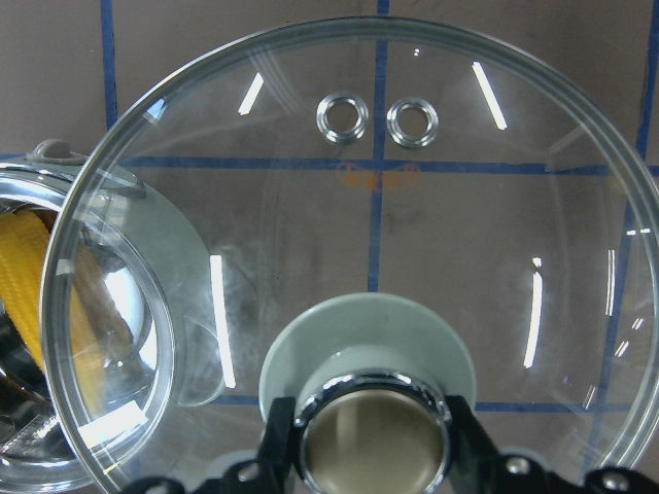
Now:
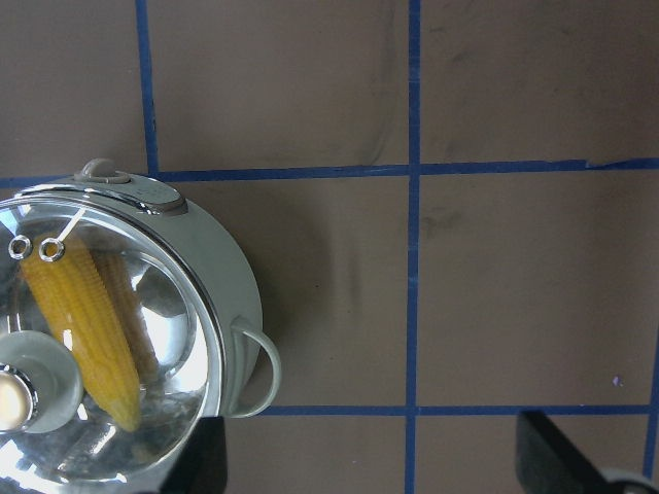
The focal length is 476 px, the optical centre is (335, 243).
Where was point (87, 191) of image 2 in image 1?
[41, 173]
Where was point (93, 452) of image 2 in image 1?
[39, 436]
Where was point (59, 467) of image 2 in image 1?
[3, 450]
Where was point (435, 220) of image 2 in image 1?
[396, 217]
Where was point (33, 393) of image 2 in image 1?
out of view
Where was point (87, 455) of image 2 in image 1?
[33, 438]
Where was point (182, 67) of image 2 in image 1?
[146, 49]
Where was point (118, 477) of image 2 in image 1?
[64, 463]
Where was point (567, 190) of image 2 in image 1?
[527, 193]
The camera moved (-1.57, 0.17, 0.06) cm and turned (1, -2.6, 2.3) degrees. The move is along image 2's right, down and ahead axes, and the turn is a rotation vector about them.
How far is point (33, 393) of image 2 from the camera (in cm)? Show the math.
In image 1: out of view, so can't triangulate
Estimated depth ≈ 27.9 cm
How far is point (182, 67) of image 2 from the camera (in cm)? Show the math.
In image 1: (146, 49)
Lens distortion: small
With the camera's turn undone = (146, 49) rotated by (-1, 2.6, -2.3) degrees = (165, 69)
Disparity in x = 165 − 182 = -17 px
Pixels from centre = 165 − 335 = -170 px
Depth = (focal length × move right − pixels from centre × move ahead) / disparity = (476 × (-1.57) − (-170) × 0.06) / (-17) = (-747.32 − (-10.2)) / (-17) = -737.12 / (-17) = 43.4 cm
